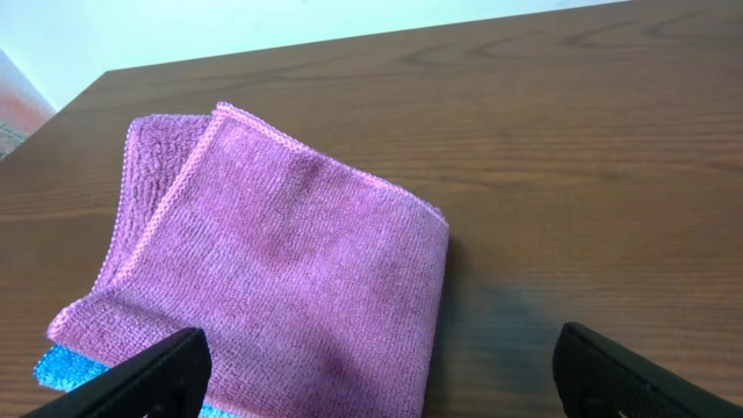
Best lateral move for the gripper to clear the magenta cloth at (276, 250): right.
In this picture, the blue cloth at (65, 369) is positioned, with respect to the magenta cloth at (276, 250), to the left.
